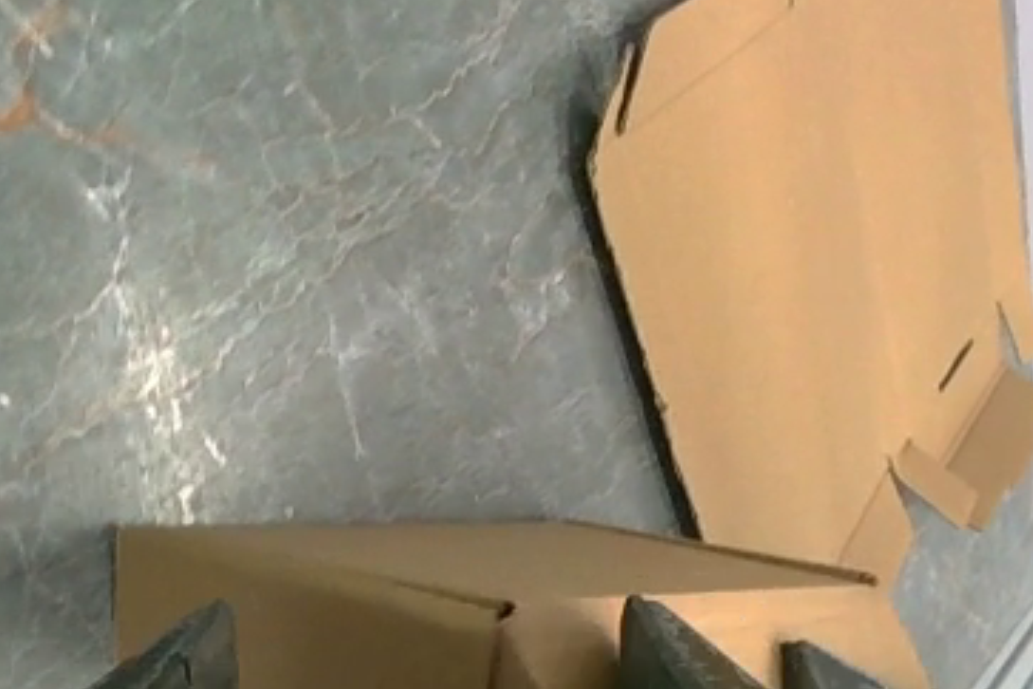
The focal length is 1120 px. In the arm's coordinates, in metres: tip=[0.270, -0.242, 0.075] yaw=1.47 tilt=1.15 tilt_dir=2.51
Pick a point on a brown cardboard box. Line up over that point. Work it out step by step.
Brown cardboard box: pixel (436, 661)
Where the gripper would land: (420, 632)
Offset right in the image ≈ 0.001 m
Offset up in the image ≈ -0.004 m
Image right, in the arm's axes = (cos(yaw), sin(yaw)) = (cos(1.47), sin(1.47)) = (0.101, 0.995)
Image up, in the arm's axes = (-sin(yaw), cos(yaw)) = (-0.995, 0.101)
Move = offset right * image right + offset up * image up = 0.001 * (0.101, 0.995) + (-0.004) * (-0.995, 0.101) = (0.004, 0.001) m
New position = tip + move = (0.270, -0.242) + (0.004, 0.001) = (0.274, -0.241) m
Length of the move = sqrt(0.004^2 + 0.001^2) = 0.004 m
Lined up before the move (within 0.02 m)? 0.004 < 0.02, so yes
